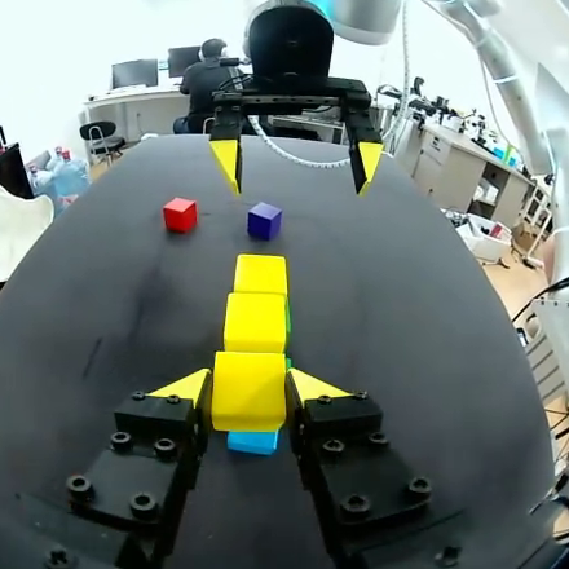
Hey, how wide's the red cube seen at (181, 211)?
4.3 cm

Give an estimate of the distance between the blue cube seen at (259, 444) and the end yellow cube seen at (259, 273).
10.5 cm

Estimate the distance that separates the purple cube seen at (265, 217) and the red cube seen at (181, 211).
10.1 cm

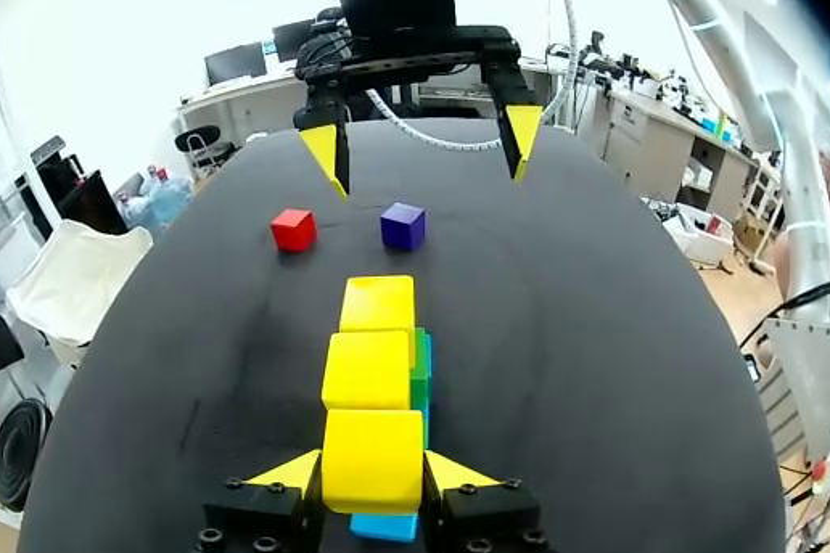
Hey, how wide's the purple cube seen at (404, 222)?
3.9 cm

Give an estimate of the distance between the end yellow cube seen at (378, 303) and the red cube seen at (293, 227).
19.1 cm

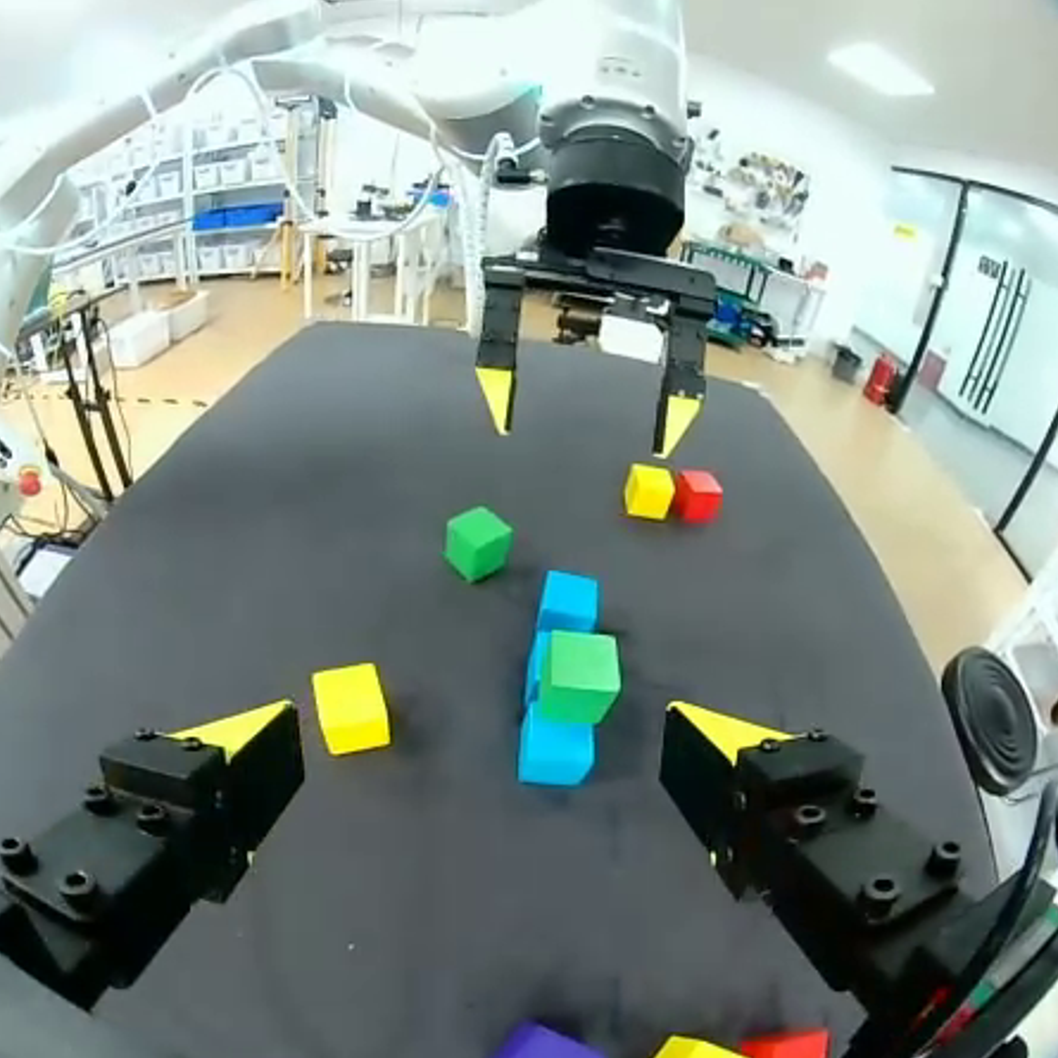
Hey, how wide's the green cube seen at (476, 550)?
4.4 cm

Give an estimate of the distance between the end yellow cube seen at (652, 490) and the green cube seen at (476, 550).
15.9 cm

